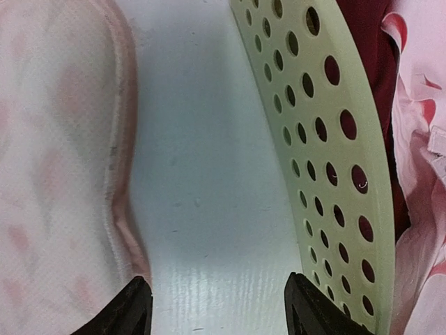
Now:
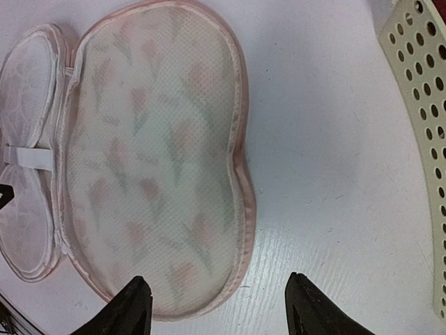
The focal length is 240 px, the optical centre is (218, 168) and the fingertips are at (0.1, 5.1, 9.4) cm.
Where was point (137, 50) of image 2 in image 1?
[6, 46]
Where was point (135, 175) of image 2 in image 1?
[2, 220]
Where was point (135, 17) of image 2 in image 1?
[15, 2]
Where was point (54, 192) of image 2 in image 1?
out of view
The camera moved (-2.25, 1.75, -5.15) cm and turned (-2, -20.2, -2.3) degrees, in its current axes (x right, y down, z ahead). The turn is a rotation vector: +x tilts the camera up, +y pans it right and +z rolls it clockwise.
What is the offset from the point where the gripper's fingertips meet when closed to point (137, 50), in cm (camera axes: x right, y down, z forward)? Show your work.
Same point in image 1: (6, 46)
Lens distortion: too large to triangulate
Estimated depth ~ 19.5 cm
Right of the camera ~ -7.4 cm
Down from the camera ~ -10.9 cm
Offset = (right, down, depth) - fingertips = (-7.4, -10.9, 19.5) - (0.1, 5.1, 9.4) = (-7.5, -16.0, 10.1) cm
Would the fingertips close on that exact spot? no
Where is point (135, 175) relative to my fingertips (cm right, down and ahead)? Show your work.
Same point in image 1: (2, 220)
Lens distortion: too large to triangulate
Estimated depth ~ 20.2 cm
Right of the camera ~ -7.3 cm
Down from the camera ~ 0.6 cm
Offset = (right, down, depth) - fingertips = (-7.3, 0.6, 20.2) - (0.1, 5.1, 9.4) = (-7.4, -4.5, 10.8) cm
Would the fingertips close on that exact spot? no
